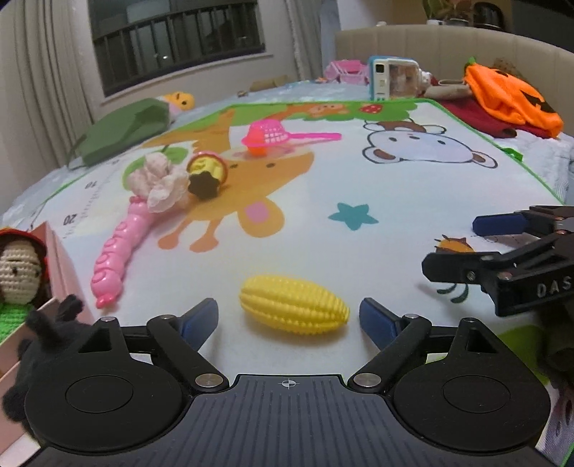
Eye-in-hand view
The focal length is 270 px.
Operator: Give the depth of the surface at column 280, row 84 relative to the camera.
Robot: ~161.8 cm.
Operator: distance camera the surface at column 68, row 130
Robot: ~132.1 cm.
Operator: What's the distance between the surface at column 426, row 198 and the surface at column 280, row 84?
Robot: ~170.4 cm.
